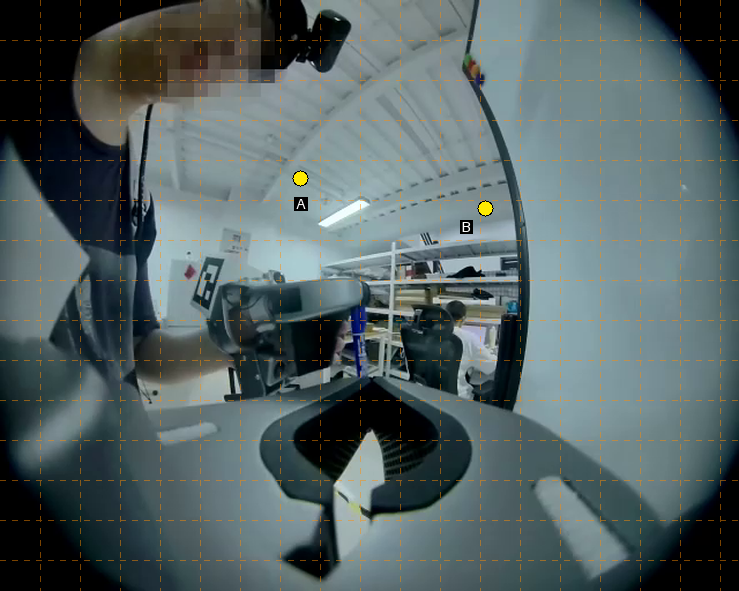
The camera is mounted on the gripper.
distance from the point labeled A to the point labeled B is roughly 2.6 m
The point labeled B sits 2.1 m from the camera.
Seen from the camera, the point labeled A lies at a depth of 2.1 m.
